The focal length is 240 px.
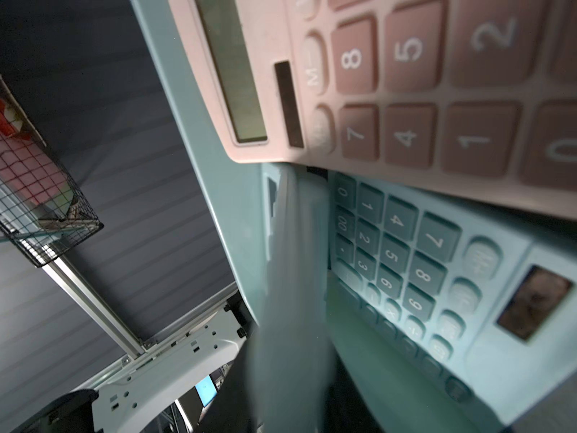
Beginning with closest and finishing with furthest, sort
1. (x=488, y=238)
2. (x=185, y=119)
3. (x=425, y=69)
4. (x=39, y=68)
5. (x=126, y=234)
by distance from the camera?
1. (x=425, y=69)
2. (x=488, y=238)
3. (x=185, y=119)
4. (x=39, y=68)
5. (x=126, y=234)

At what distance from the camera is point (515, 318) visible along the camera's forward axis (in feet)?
0.300

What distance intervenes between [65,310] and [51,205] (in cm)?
33.3

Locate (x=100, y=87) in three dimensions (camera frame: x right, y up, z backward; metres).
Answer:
(-0.324, 0.207, -0.415)

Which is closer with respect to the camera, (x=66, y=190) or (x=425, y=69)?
(x=425, y=69)

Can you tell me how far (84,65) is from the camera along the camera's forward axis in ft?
1.289

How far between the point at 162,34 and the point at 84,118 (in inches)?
17.20

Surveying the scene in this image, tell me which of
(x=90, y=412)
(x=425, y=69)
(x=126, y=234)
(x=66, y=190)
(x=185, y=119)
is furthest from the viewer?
(x=126, y=234)

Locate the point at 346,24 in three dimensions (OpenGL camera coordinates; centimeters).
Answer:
(1.7, 5.3, -7.1)

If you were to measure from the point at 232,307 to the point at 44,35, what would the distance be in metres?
0.483

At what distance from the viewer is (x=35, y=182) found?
30.7 centimetres

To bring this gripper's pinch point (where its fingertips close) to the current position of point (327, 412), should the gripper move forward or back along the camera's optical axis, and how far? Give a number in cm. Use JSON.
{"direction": "back", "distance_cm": 3.0}

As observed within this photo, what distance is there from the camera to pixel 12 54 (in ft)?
1.135

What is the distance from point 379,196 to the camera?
118 millimetres

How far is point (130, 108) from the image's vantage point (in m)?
0.450

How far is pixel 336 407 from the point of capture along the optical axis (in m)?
0.065

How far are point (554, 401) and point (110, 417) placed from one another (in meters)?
0.424

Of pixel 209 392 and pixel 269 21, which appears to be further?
pixel 209 392

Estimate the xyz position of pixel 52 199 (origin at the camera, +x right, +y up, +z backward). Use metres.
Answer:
(-0.318, 0.021, -0.327)

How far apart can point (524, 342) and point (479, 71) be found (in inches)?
3.77

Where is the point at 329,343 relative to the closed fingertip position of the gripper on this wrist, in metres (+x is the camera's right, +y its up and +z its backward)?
(0.013, 0.010, 0.014)

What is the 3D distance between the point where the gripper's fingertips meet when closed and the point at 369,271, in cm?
7.5

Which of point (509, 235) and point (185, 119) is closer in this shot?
point (509, 235)

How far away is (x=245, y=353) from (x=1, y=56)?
0.534 meters

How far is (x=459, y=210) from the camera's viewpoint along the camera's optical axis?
3.54 inches

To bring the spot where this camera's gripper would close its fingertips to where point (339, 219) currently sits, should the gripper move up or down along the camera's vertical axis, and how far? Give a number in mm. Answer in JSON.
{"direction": "up", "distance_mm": 47}

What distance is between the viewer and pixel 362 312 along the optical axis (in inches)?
7.08
